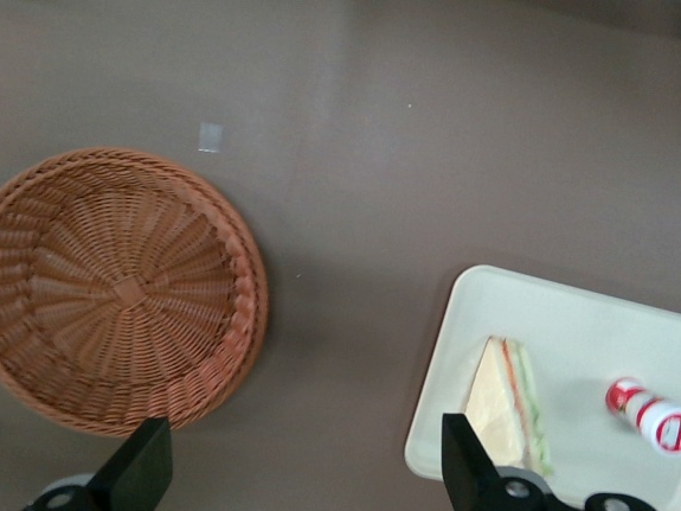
Query: Does the photo show a sandwich? Reply YES or NO.
Result: YES
Query: Quick sanity check: the surface at 672,381 more than 1000mm out from the camera? Reply YES or NO.
Result: NO
Query: At which pixel can you see the basket, and how far away, in mm?
Result: 115,289, 491mm
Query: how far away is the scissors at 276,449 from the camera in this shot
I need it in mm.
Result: I can't spot any scissors.
